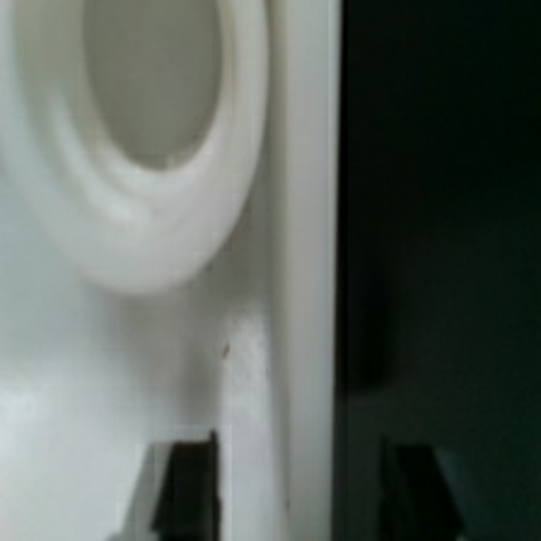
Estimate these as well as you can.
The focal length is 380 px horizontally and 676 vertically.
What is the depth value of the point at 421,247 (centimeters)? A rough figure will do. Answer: 11cm
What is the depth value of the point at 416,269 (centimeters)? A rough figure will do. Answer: 11cm
